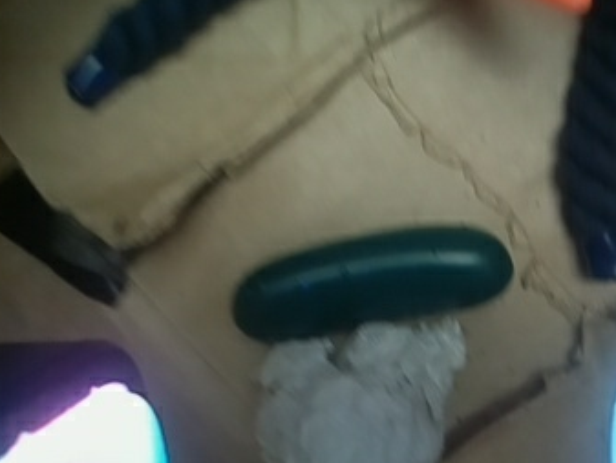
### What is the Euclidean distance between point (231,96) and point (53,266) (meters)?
0.072 metres

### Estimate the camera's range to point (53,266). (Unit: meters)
0.181 metres

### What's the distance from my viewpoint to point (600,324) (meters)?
0.166 metres

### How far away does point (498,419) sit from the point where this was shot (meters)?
0.175 metres

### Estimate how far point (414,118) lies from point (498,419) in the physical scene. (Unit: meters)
0.091 metres

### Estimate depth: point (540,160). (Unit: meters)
0.171 metres

